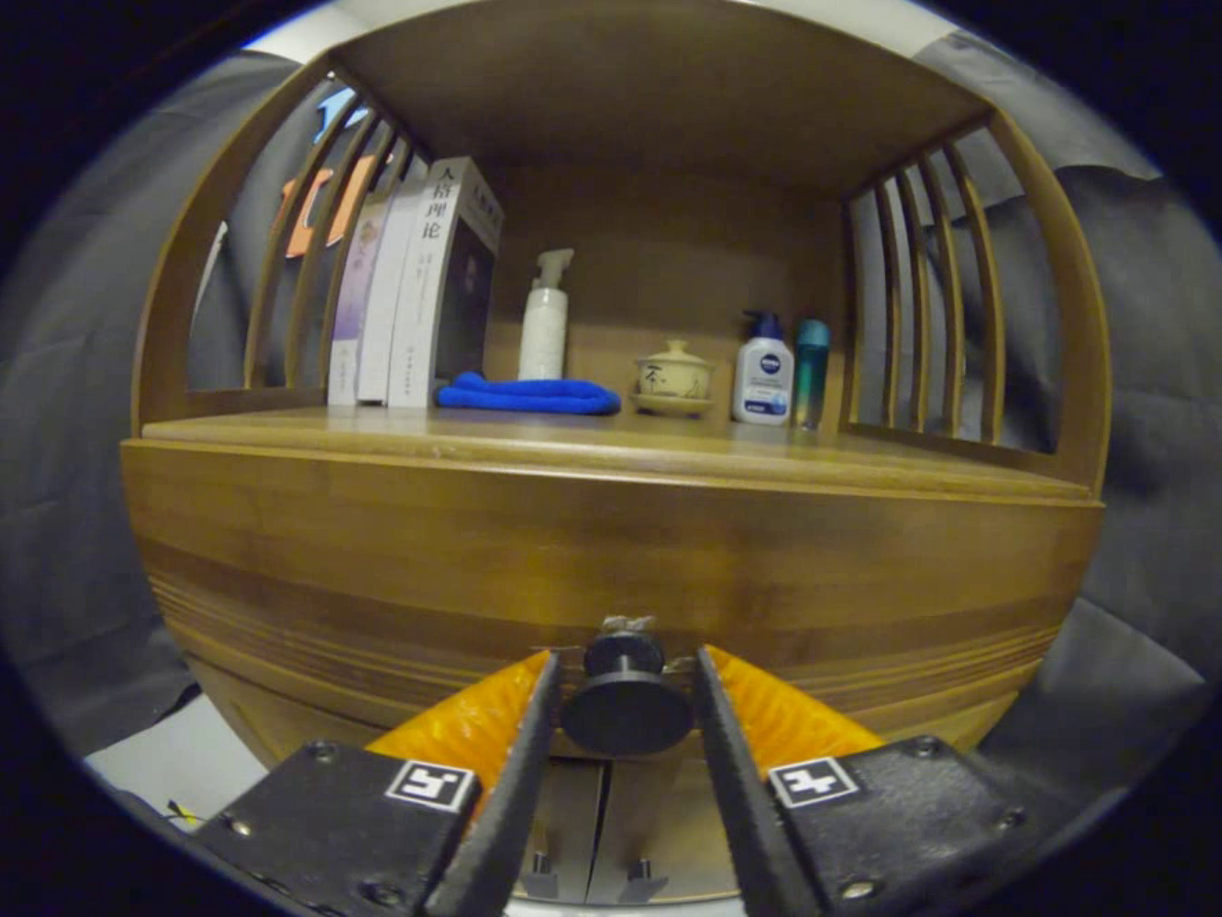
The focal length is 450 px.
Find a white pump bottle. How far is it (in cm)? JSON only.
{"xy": [544, 319], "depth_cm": 40.0}
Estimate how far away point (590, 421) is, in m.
0.267
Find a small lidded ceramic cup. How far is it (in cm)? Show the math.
Pixel: (674, 376)
Edge pixels: (637, 375), (710, 381)
Span in the image = sqrt((710 - 637)**2 + (381 - 375)**2) = 73 px
Physical span ~ 6.8 cm
Depth = focal length * physical span / span in the image = 450 * 6.8 / 73 = 41.9 cm
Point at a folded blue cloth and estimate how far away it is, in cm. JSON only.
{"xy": [528, 394], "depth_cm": 32.7}
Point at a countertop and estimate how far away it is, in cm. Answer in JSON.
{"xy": [616, 453], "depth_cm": 13.2}
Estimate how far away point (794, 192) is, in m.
0.414
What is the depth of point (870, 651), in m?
0.144
